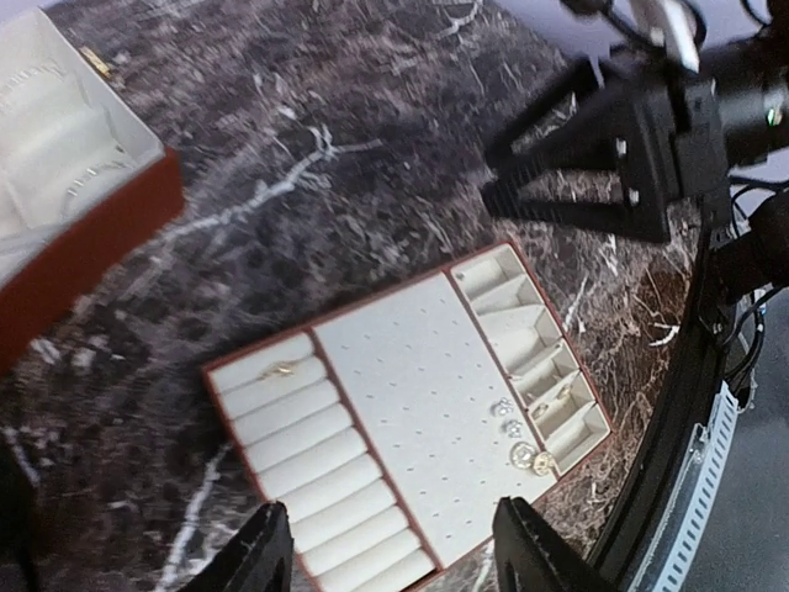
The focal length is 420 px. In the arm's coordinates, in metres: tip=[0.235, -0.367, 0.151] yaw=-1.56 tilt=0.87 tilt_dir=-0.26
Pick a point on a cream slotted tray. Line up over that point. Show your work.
Cream slotted tray: pixel (379, 418)
Spot straight below the gripper: (323, 497)
Error right in the picture: about 0.027 m
Error up in the picture: about 0.041 m
Picture right, in the arm's axes = (cos(yaw), sin(yaw)) = (cos(-1.56), sin(-1.56)) = (0.011, -1.000)
Picture up, in the arm's axes = (-sin(yaw), cos(yaw)) = (1.000, 0.011)
Move = error right * picture right + error up * picture up = 0.027 * (0.011, -1.000) + 0.041 * (1.000, 0.011) = (0.041, -0.027) m
Goal = tip + move = (0.235, -0.367) + (0.041, -0.027) = (0.276, -0.394) m
Distance to move = sqrt(0.041^2 + (-0.027)^2) = 0.049 m
Lined up to begin with (within 0.02 m)? 0.049 >= 0.02, so no
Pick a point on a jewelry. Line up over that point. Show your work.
Jewelry: pixel (502, 407)
Spot straight below the gripper: (323, 497)
Error right in the picture: about 0.100 m
Error up in the picture: about 0.046 m
Picture right, in the arm's axes = (cos(yaw), sin(yaw)) = (cos(-1.56), sin(-1.56)) = (0.011, -1.000)
Picture up, in the arm's axes = (-sin(yaw), cos(yaw)) = (1.000, 0.011)
Move = error right * picture right + error up * picture up = 0.100 * (0.011, -1.000) + 0.046 * (1.000, 0.011) = (0.047, -0.099) m
Goal = tip + move = (0.235, -0.367) + (0.047, -0.099) = (0.282, -0.466) m
Distance to move = sqrt(0.047^2 + (-0.099)^2) = 0.110 m
Lined up to begin with (within 0.02 m)? 0.110 >= 0.02, so no
